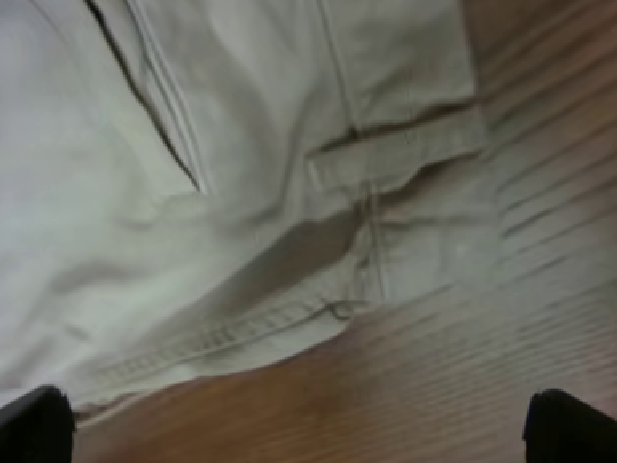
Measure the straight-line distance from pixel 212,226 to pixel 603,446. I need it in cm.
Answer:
My estimate is 13.0 cm.
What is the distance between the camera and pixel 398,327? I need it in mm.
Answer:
Looks like 217 mm.
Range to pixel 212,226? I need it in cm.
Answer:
It's roughly 17.5 cm from the lens.
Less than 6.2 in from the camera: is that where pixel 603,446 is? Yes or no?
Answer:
yes
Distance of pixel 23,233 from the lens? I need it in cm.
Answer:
It's about 19.1 cm away.
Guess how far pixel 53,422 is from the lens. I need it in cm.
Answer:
Roughly 8.8 cm.
